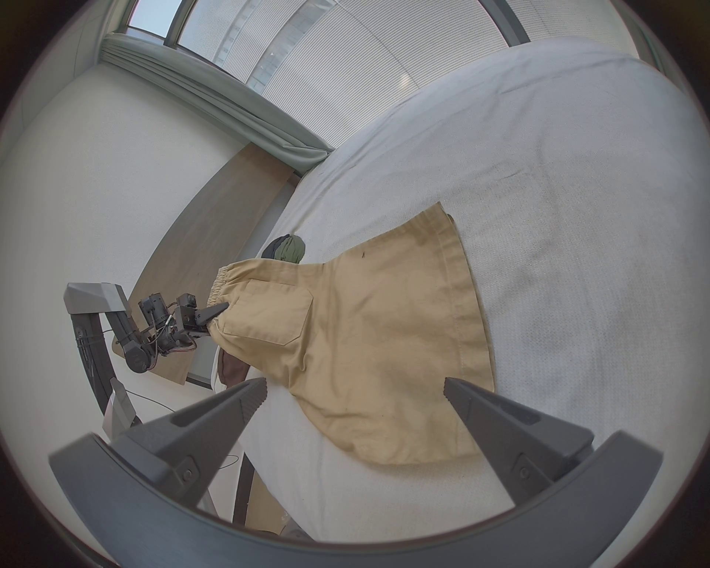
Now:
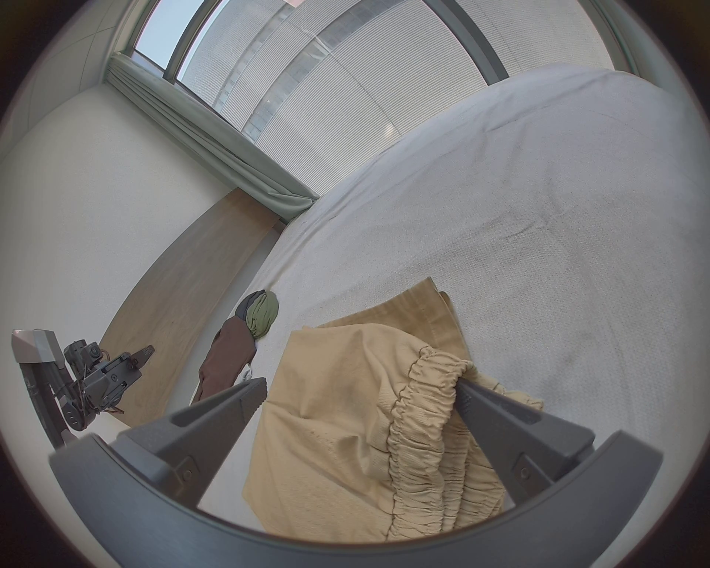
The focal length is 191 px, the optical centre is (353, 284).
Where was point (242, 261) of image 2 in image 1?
[260, 214]
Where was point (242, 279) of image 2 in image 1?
[261, 229]
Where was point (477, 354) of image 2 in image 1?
[471, 254]
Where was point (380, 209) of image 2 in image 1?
[399, 158]
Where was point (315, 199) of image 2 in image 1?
[330, 151]
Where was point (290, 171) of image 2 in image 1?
[304, 123]
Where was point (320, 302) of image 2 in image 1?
[347, 235]
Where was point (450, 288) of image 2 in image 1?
[454, 213]
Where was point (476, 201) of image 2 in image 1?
[480, 152]
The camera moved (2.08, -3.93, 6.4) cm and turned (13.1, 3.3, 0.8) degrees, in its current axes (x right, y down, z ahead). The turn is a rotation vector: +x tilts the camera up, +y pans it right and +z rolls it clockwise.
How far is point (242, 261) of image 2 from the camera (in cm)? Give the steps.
In image 1: (260, 214)
Lens distortion: too large to triangulate
Estimated depth ≈ 103.0 cm
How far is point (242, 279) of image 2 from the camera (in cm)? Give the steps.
In image 1: (261, 229)
Lens distortion: too large to triangulate
Estimated depth ≈ 100.2 cm
